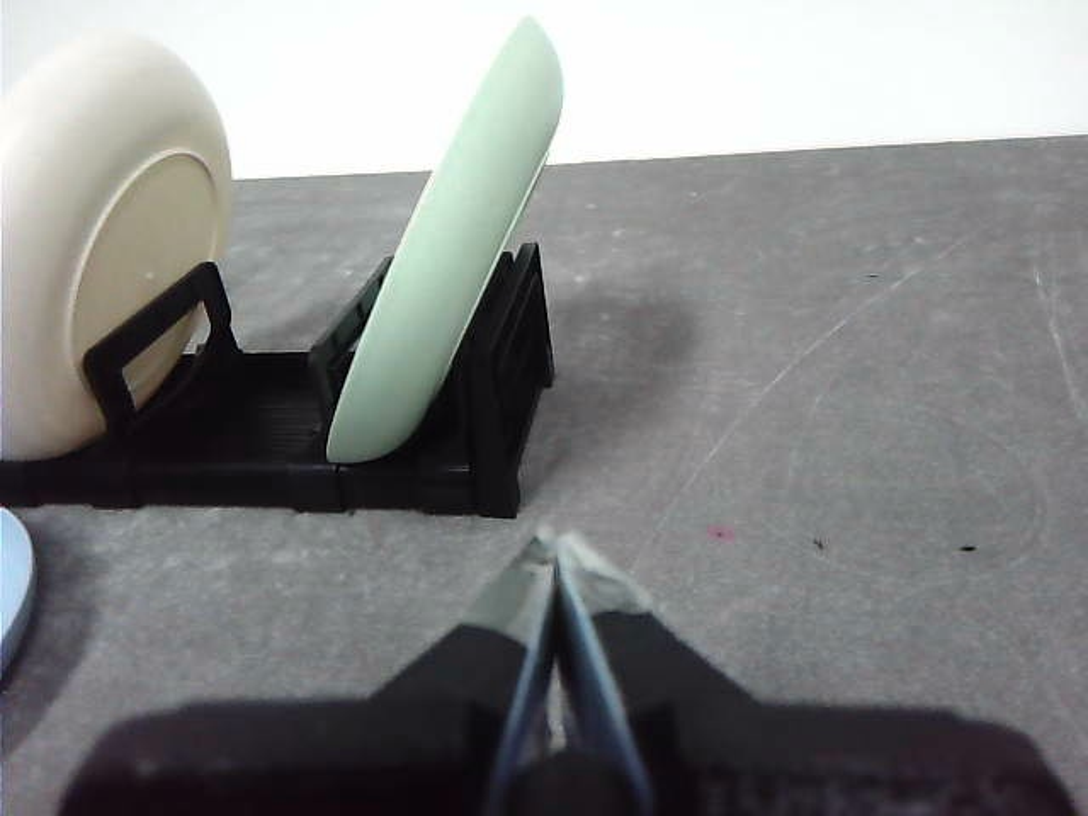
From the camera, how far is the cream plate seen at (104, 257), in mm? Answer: Roughly 308 mm
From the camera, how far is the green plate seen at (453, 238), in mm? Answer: Roughly 242 mm
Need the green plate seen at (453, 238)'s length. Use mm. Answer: Roughly 174 mm
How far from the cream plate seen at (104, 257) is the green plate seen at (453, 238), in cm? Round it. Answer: Roughly 16 cm
